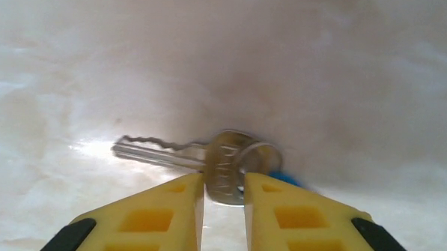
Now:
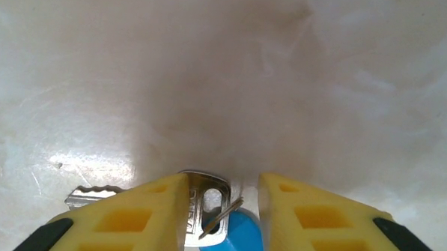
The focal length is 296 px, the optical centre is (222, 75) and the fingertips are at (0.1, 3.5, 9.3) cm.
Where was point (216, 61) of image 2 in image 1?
[273, 26]
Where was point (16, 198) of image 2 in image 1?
[77, 148]
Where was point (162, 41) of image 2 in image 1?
[223, 5]
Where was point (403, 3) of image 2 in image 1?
out of view
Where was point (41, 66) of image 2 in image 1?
[109, 24]
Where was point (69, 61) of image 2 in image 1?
[133, 21]
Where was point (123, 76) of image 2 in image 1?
[182, 37]
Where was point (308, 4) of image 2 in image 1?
out of view
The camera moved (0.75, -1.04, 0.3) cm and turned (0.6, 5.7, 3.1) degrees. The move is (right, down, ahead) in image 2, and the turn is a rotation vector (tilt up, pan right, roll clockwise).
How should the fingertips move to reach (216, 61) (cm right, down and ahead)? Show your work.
In image 1: (273, 26)
Lens distortion: small
Without the rotation = (273, 26) rotated by (-0.6, -5.7, -3.1) degrees = (240, 28)
Parallax in y = 28 - 61 = -33 px
Pixels from centre = 28 - 75 = -47 px
Depth = (focal length * move down - pixels from centre * move ahead) / parallax = (296 * (-1.04) - (-47) * 0.3) / (-33) = (-307.84 - (-14.1)) / (-33) = -293.74 / (-33) = 8.9 cm
Right of the camera = (x - centre x) * depth / focal length = (216 - 222) * 8.9 / 296 = -0.2 cm
Down from the camera = (y - centre y) * depth / focal length = (61 - 75) * 8.9 / 296 = -0.4 cm
Offset = (right, down, depth) - fingertips = (-0.2, -0.4, 8.9) - (0.1, 3.5, 9.3) = (-0.3, -3.9, -0.4) cm
Is that point where the fingertips would close? no
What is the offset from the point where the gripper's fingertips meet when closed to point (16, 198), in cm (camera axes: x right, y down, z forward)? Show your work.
In image 1: (77, 148)
Lens distortion: small
Without the rotation = (77, 148) rotated by (-0.6, -5.7, -3.1) degrees = (43, 165)
Parallax in y = 165 - 198 = -33 px
Pixels from centre = 165 - 75 = 90 px
Depth = (focal length * move down - pixels from centre * move ahead) / parallax = (296 * (-1.04) - 90 * 0.3) / (-33) = (-307.84 - 27) / (-33) = -334.84 / (-33) = 10.1 cm
Right of the camera = (x - centre x) * depth / focal length = (16 - 222) * 10.1 / 296 = -7.0 cm
Down from the camera = (y - centre y) * depth / focal length = (198 - 75) * 10.1 / 296 = 4.2 cm
Offset = (right, down, depth) - fingertips = (-7.0, 4.2, 10.1) - (0.1, 3.5, 9.3) = (-7.1, 0.7, 0.8) cm
Is that point where the fingertips would close? no
